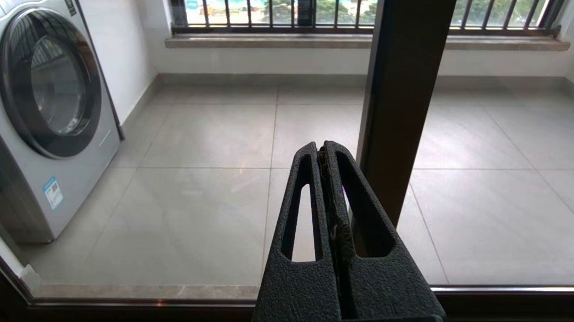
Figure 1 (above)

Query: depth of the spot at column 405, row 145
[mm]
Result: approx. 574 millimetres
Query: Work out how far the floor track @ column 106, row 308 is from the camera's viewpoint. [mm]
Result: approx. 1017 millimetres
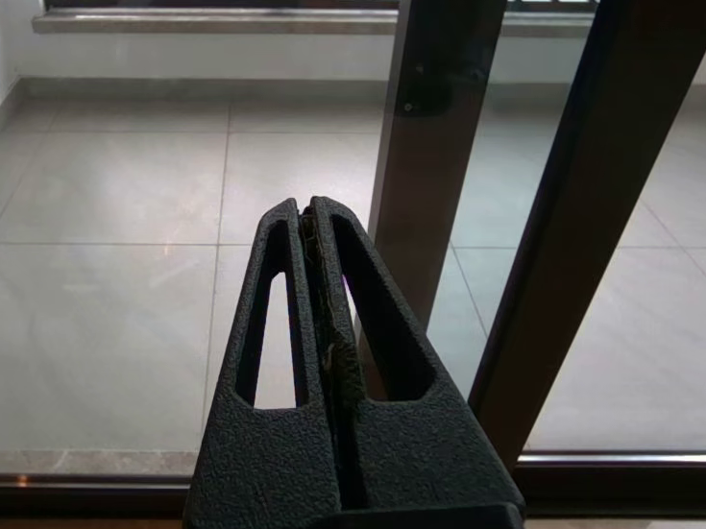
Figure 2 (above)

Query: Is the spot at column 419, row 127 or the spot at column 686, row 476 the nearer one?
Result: the spot at column 419, row 127
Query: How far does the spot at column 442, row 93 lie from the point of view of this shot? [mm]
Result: approx. 539 millimetres
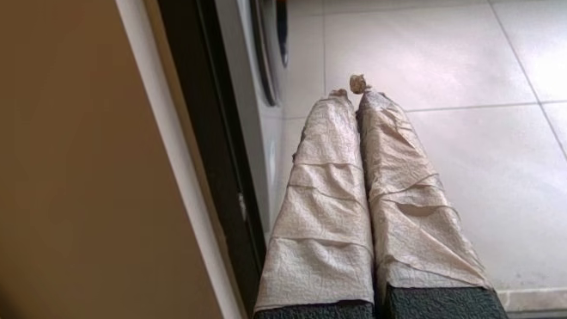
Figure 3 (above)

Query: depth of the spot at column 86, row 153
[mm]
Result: approx. 580 millimetres
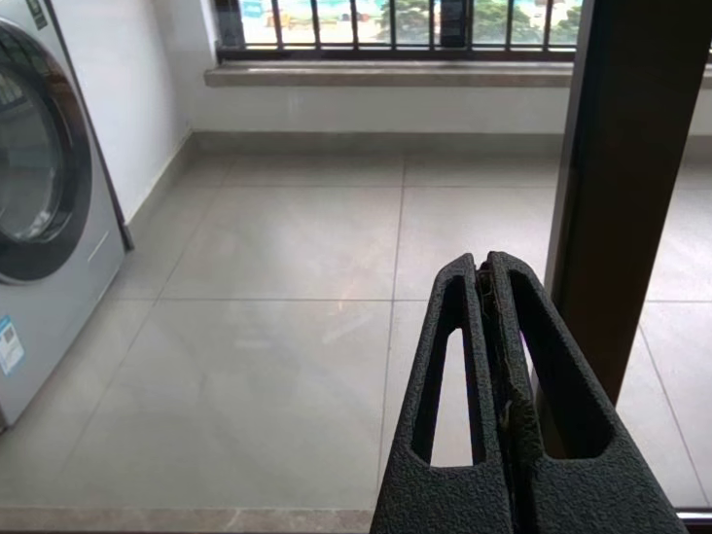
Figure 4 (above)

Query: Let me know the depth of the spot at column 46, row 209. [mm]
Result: approx. 1386 millimetres
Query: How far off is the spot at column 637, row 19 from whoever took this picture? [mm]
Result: approx. 434 millimetres
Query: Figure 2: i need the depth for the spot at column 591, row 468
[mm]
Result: approx. 932 millimetres
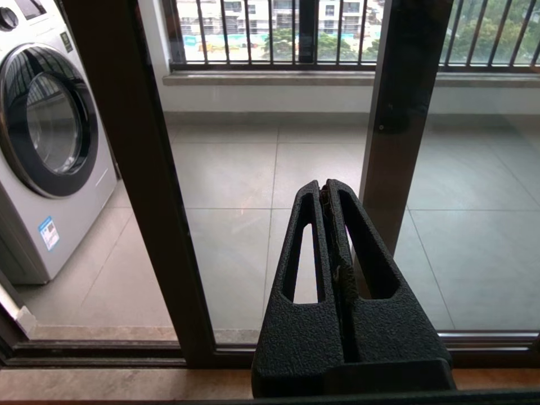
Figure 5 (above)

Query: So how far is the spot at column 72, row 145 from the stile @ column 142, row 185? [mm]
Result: approx. 902 millimetres
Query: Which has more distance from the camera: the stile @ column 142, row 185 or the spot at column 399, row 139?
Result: the stile @ column 142, row 185
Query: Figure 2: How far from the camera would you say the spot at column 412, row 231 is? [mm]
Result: approx. 641 millimetres
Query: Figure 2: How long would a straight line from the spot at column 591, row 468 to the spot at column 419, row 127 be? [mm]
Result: approx. 615 millimetres
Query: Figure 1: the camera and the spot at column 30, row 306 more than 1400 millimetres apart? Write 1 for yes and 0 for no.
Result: 0
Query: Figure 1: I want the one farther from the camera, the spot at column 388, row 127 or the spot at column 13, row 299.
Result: the spot at column 13, row 299
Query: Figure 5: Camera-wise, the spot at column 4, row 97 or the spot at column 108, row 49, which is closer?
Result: the spot at column 108, row 49
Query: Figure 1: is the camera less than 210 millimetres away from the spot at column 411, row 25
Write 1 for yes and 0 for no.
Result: 0
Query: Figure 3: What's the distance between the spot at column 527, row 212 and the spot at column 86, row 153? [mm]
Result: approx. 1065 millimetres
